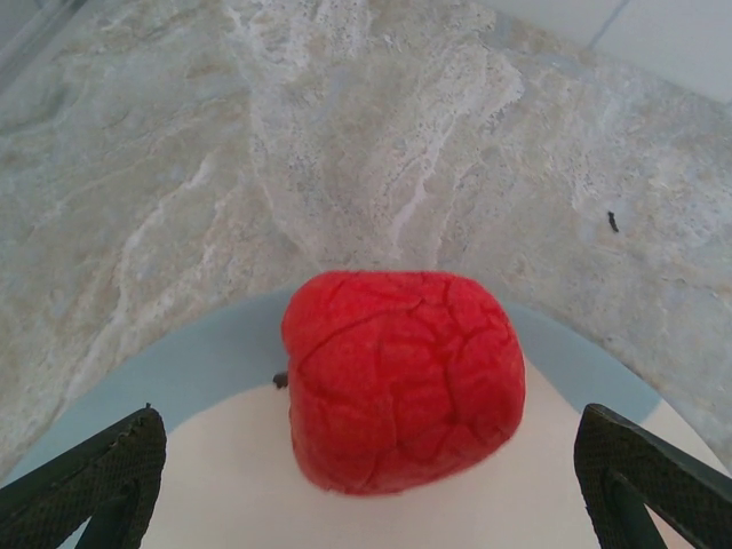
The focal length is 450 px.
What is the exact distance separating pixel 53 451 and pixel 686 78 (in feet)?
0.96

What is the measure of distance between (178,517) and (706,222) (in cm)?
22.1

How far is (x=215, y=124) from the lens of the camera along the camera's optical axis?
180 mm

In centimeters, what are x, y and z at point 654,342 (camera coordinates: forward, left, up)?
(16.3, -10.6, -2.4)

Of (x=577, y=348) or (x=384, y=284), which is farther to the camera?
(x=577, y=348)

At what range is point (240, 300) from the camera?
0.517ft

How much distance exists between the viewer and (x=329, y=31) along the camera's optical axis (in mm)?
199

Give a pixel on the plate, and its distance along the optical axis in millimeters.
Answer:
(195, 372), 144 millimeters

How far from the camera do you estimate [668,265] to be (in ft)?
0.57

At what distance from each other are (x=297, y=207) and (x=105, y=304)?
2.98 inches

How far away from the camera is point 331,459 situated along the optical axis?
9.3 centimetres

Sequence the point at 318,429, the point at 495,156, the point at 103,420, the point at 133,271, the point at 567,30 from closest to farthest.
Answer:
1. the point at 318,429
2. the point at 103,420
3. the point at 133,271
4. the point at 495,156
5. the point at 567,30

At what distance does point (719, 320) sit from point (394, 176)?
5.32 inches

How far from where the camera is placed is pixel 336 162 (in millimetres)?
178

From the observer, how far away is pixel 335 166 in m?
0.18

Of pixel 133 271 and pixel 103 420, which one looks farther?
pixel 133 271

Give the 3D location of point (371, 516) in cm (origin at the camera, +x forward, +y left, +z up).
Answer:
(13.5, -0.2, -7.3)

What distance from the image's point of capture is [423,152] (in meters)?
0.18

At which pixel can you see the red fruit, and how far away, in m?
(400, 378), 0.094 m
